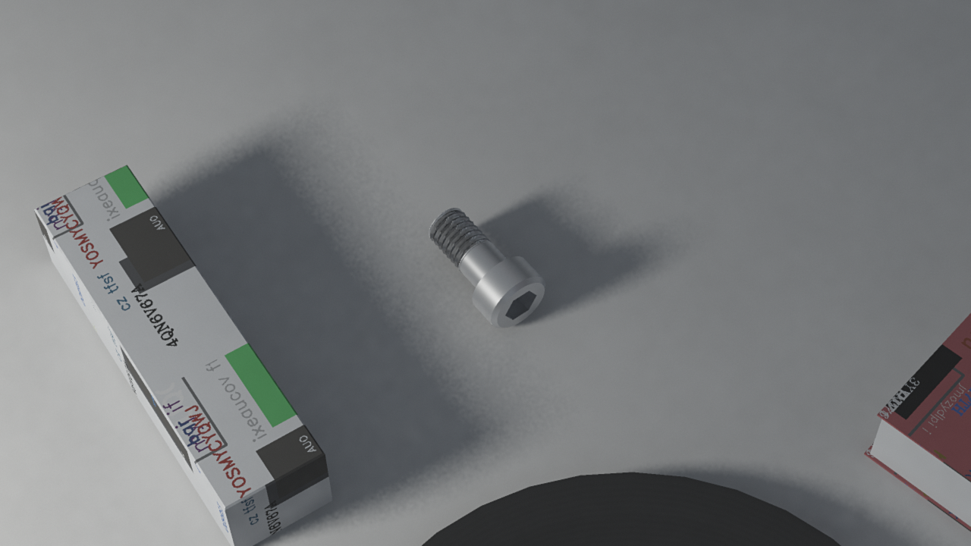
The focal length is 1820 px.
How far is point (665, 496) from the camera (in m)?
0.763
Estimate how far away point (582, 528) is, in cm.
75.7
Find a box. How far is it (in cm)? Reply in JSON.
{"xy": [185, 359], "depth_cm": 77.0}
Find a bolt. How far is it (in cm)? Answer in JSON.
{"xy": [488, 270], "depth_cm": 81.6}
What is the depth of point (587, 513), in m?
0.760
